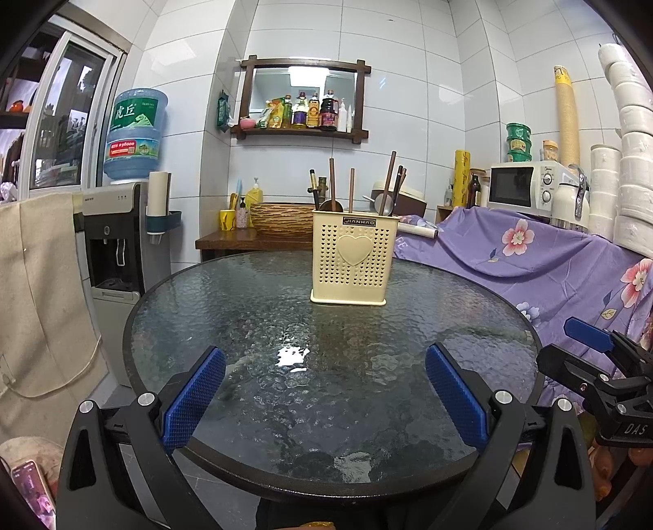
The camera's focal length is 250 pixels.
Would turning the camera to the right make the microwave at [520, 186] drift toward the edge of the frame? no
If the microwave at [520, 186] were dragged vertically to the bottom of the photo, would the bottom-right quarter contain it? yes
